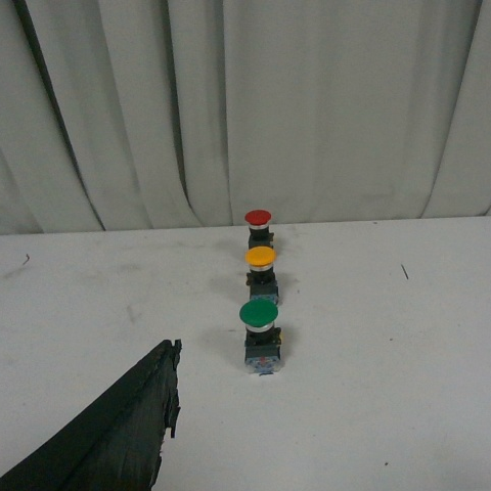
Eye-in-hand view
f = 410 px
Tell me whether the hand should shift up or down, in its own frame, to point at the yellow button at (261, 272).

Move the gripper down.

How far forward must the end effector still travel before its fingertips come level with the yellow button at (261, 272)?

That'd be 0.339 metres.

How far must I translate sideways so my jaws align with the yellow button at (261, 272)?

It's 0.050 metres left.

